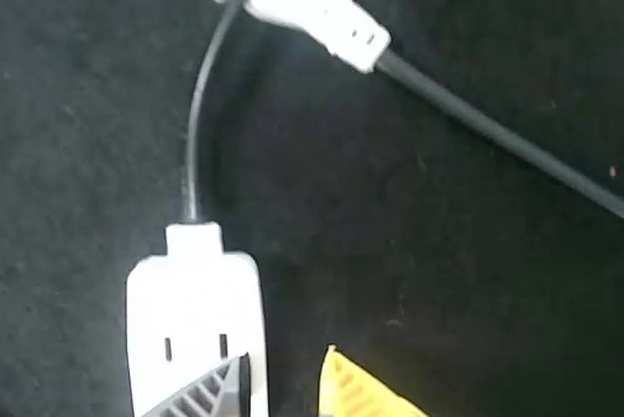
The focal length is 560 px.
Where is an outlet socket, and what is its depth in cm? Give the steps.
Location: (190, 308)
Endpoints: (128, 353), (265, 346)
Apparent span = √((265 - 128)² + (353 - 346)²) = 137 px
True span ≈ 3.0 cm
Distance = focal length · true span / apparent span = 560 · 3.0 / 137 = 12.3 cm
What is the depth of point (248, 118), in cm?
12.0
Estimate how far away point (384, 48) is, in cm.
11.6
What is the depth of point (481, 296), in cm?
12.9
